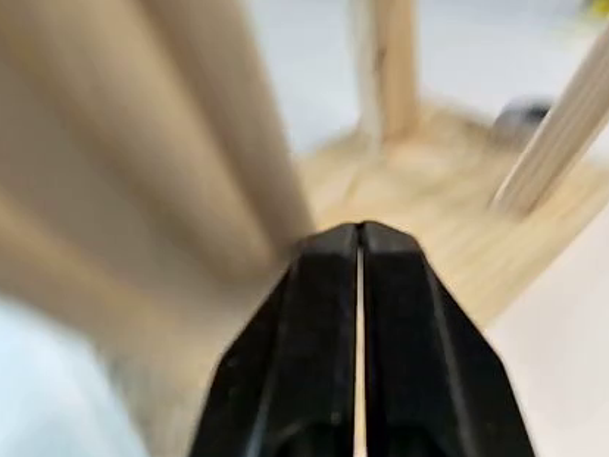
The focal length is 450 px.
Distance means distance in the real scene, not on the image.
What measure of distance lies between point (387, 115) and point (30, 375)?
221 mm

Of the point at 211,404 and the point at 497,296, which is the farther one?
the point at 497,296

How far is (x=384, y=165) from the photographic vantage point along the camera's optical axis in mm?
268

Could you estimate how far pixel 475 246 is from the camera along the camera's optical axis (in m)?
0.21

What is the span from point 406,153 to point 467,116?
0.06 meters

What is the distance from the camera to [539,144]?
19.8 cm

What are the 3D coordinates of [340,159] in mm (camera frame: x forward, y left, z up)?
(277, -23, 43)

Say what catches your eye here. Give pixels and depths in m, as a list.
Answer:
- seat board (489, 231): 0.216 m

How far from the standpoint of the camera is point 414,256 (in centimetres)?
7.5

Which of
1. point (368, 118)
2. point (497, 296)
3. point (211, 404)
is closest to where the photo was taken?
point (211, 404)

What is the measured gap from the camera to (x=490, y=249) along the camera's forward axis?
20.7 cm

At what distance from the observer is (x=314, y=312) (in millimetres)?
65

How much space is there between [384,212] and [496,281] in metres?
0.07

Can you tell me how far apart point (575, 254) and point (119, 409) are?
20.7cm

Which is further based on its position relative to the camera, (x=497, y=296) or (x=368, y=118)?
(x=368, y=118)

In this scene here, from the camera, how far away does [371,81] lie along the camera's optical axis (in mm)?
248

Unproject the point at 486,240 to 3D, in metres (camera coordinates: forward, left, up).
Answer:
(0.212, -0.089, -0.006)

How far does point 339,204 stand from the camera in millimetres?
248
